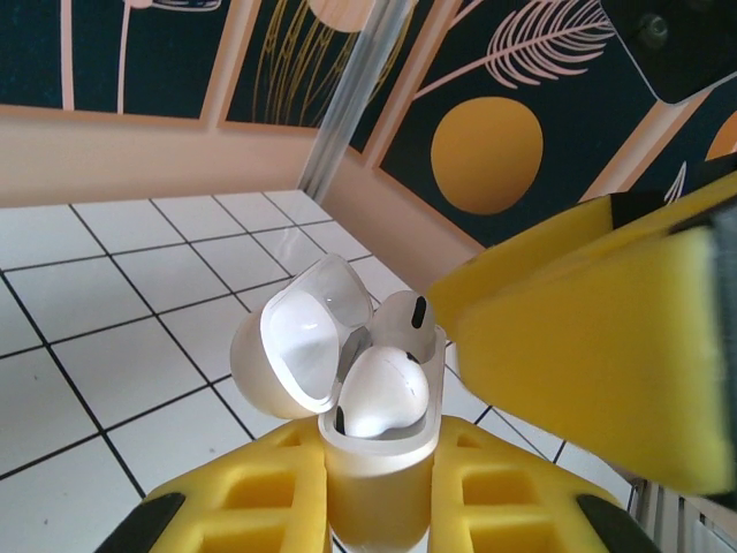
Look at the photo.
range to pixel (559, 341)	7 cm.
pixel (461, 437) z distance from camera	8 cm.
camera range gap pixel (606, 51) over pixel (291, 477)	51 cm.
